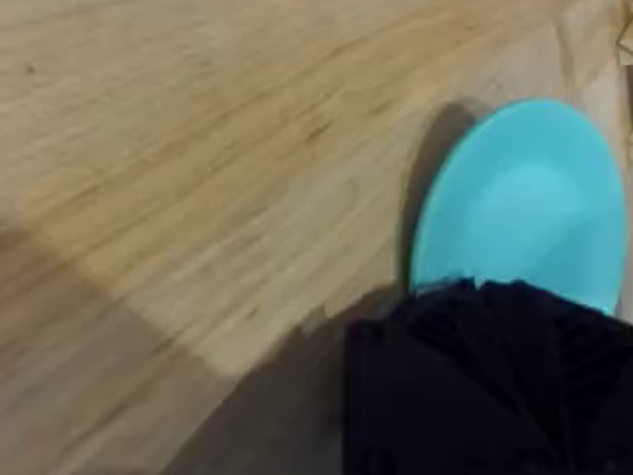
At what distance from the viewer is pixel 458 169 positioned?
7.82 inches

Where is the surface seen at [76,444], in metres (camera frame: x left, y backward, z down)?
(0.041, -0.110, 0.035)

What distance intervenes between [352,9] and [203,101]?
0.063m

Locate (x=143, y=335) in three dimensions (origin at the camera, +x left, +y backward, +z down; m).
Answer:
(0.033, -0.121, 0.018)

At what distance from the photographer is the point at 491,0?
0.248 metres

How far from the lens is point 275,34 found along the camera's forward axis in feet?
0.490

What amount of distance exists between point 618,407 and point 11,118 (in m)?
0.132

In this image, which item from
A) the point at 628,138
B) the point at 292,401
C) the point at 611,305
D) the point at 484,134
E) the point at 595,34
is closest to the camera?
the point at 292,401

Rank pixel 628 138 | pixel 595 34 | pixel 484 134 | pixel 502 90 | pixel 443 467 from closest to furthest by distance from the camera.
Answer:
pixel 443 467 → pixel 484 134 → pixel 502 90 → pixel 595 34 → pixel 628 138

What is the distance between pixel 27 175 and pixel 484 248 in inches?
5.43

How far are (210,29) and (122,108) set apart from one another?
0.095 feet

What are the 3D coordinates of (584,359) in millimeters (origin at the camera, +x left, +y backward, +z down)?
(-65, -154, 30)

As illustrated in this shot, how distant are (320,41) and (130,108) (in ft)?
0.204

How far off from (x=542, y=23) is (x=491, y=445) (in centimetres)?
22.7

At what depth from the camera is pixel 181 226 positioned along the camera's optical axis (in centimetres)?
12.8

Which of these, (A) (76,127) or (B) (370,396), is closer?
(A) (76,127)

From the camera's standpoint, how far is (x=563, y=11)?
1.043 ft

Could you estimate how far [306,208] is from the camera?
0.523 ft

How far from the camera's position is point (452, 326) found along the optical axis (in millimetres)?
168

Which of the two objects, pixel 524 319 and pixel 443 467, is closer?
pixel 443 467

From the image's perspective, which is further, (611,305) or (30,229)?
(611,305)

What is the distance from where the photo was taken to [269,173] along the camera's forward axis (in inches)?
5.83

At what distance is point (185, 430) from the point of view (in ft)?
0.424
